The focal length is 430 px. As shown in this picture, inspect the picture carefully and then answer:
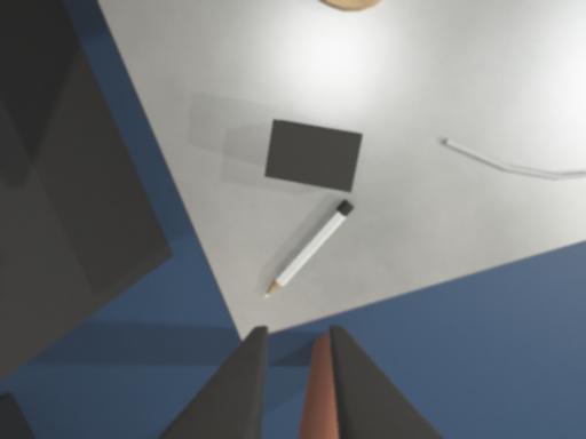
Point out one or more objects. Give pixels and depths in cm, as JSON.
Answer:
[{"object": "pencil", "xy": [311, 245], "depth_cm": 30.3}, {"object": "block", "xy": [313, 154], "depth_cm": 25.9}]

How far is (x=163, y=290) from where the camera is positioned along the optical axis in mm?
1047

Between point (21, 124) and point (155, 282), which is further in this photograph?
point (155, 282)

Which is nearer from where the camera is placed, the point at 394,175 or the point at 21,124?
the point at 394,175

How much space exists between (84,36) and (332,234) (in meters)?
0.897

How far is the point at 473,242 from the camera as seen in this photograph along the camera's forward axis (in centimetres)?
29.6

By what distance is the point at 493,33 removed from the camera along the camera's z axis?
0.267 meters

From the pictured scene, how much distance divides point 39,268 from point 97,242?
14.8cm

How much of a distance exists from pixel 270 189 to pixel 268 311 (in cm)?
9.5

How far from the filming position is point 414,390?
101.3 centimetres

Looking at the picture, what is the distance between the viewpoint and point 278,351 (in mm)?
1040

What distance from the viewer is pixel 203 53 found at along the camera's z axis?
293mm

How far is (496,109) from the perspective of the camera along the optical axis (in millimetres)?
276

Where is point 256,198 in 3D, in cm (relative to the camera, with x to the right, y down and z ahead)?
(-2.6, -1.5, 31.0)

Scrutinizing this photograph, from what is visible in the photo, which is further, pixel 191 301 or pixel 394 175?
pixel 191 301

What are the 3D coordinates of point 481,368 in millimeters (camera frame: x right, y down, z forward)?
(431, 342, 980)

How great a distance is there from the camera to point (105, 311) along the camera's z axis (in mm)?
1081

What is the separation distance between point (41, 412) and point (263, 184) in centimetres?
123.0
